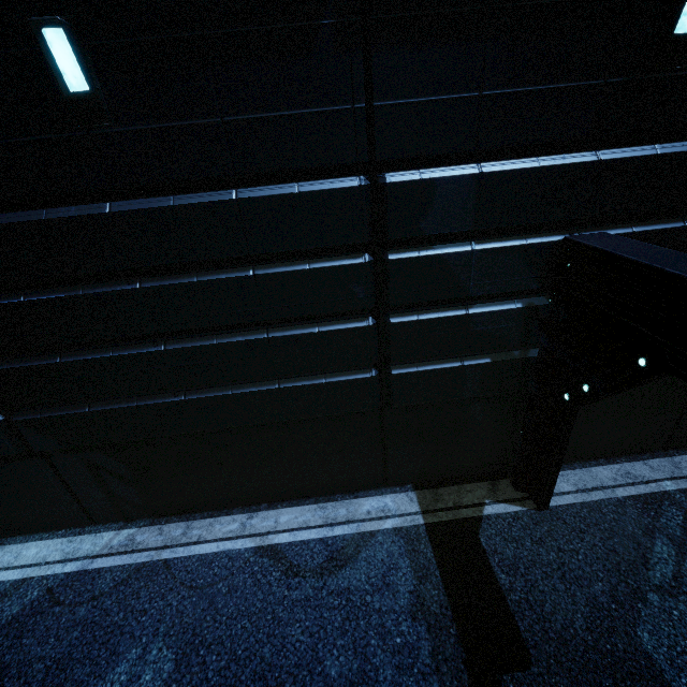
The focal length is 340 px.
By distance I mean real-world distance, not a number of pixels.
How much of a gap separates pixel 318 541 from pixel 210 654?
2.17 meters

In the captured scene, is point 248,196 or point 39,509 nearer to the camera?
point 248,196

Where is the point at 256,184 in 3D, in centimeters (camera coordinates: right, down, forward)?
(-113, -206, 445)

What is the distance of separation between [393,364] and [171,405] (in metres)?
3.63

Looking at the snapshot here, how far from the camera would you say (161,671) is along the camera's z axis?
4.91 meters

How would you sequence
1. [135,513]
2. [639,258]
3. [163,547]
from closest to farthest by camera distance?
[639,258] → [163,547] → [135,513]

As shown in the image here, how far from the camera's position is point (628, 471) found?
7.03 meters

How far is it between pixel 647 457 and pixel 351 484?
20.7 ft

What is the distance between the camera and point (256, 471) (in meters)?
6.66

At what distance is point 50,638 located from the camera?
5391 mm

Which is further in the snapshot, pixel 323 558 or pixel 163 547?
pixel 163 547

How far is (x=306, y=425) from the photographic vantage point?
20.4 feet

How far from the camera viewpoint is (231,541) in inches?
256

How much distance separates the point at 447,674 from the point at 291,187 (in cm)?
666

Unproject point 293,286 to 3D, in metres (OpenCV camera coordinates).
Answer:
(-0.68, -0.79, 4.71)

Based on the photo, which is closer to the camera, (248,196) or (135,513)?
(248,196)

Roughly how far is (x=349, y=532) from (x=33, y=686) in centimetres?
496

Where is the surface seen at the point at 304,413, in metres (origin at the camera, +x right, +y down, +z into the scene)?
(-0.66, 1.19, 5.80)

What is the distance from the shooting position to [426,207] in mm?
4355

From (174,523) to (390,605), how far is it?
4.46 metres

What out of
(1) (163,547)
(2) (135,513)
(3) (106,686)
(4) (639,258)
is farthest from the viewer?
(2) (135,513)

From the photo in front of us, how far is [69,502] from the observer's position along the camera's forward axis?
664 centimetres

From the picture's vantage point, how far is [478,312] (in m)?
5.14
